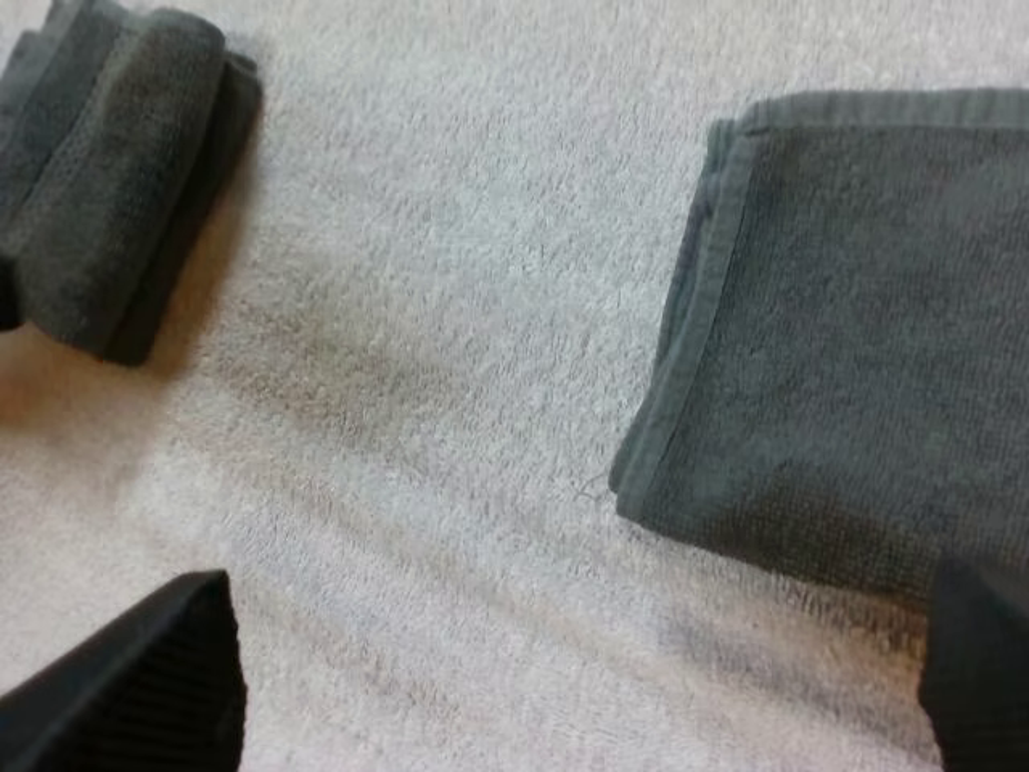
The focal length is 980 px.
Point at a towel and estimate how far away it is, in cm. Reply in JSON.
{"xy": [830, 430], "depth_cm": 28.2}
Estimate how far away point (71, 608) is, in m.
0.447
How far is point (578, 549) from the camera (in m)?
0.331
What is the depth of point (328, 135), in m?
0.428
